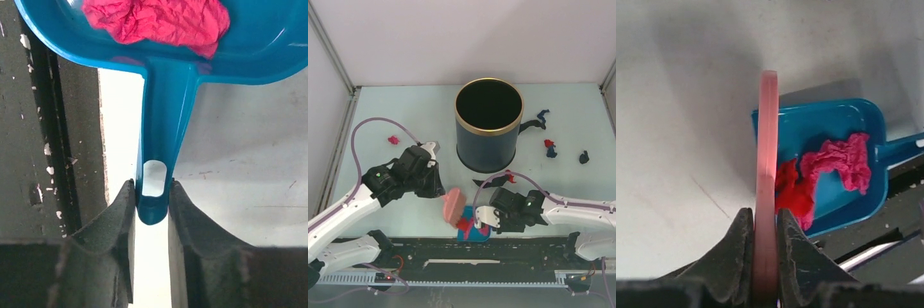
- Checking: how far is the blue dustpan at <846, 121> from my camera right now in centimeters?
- The camera sees the blue dustpan at <846, 121> at a depth of 32.7 centimeters.
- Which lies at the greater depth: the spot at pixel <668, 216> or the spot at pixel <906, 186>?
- Of the spot at pixel <668, 216> and the spot at pixel <906, 186>, the one farther from the camera is the spot at pixel <906, 186>.
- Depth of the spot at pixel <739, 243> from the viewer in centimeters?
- From the lens, the spot at pixel <739, 243> is about 10.1 centimeters away.
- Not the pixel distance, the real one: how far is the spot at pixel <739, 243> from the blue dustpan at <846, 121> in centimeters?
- The blue dustpan at <846, 121> lies at a distance from the spot at pixel <739, 243> of about 24.5 centimeters.
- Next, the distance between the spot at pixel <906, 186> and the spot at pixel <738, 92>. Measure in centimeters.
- Going straight from the spot at pixel <906, 186> to the spot at pixel <738, 92> covers 21.1 centimeters.
